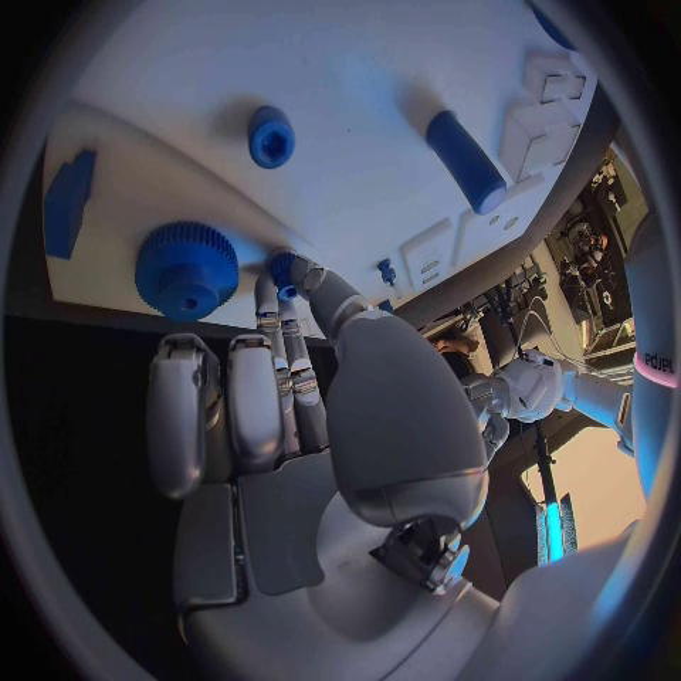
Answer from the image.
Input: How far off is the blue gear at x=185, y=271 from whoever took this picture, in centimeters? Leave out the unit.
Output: 8
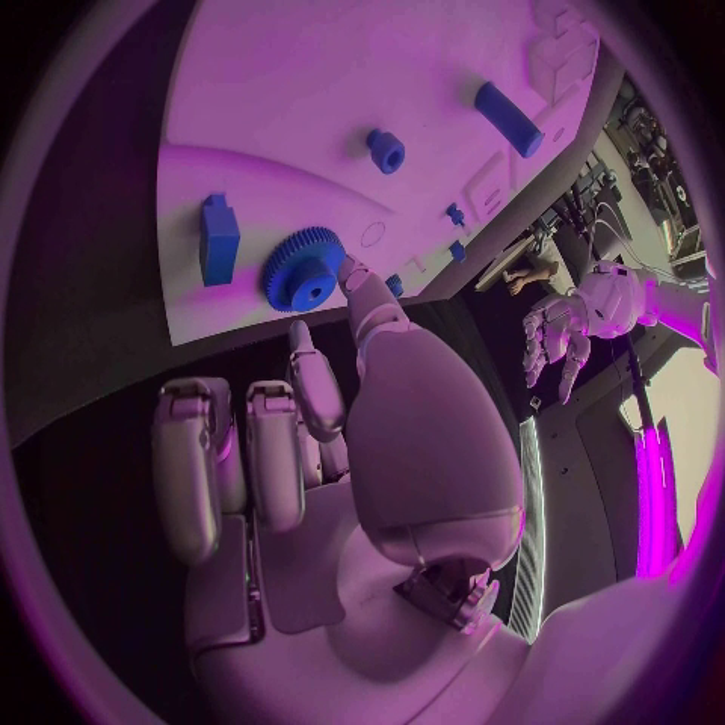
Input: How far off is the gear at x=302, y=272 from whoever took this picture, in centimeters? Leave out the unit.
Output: 12
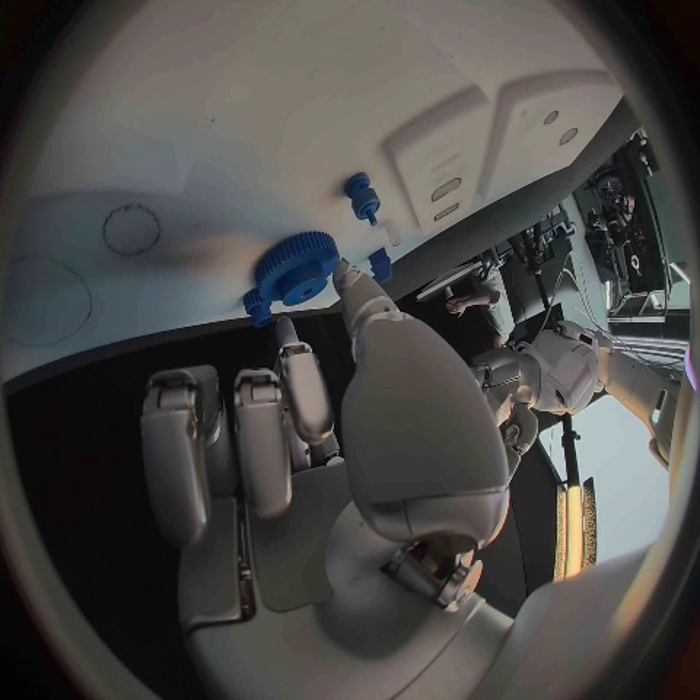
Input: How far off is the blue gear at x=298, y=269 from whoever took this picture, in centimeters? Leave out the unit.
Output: 12
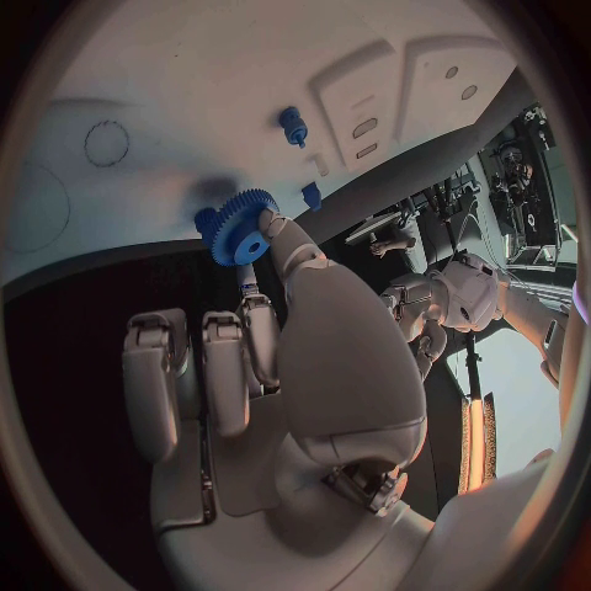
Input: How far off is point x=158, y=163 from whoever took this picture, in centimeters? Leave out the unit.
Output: 7
